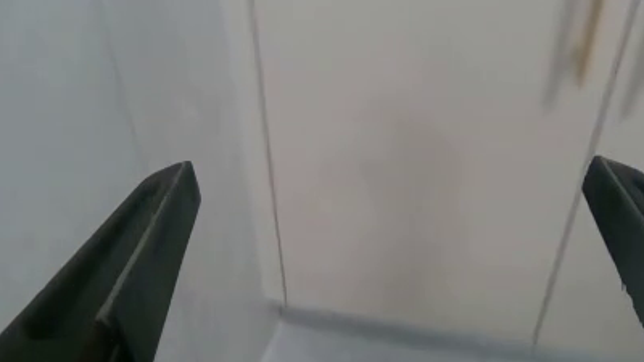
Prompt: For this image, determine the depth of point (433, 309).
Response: 0.784 metres

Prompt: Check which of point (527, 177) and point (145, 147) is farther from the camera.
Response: point (527, 177)

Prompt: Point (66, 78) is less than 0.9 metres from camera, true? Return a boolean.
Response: true

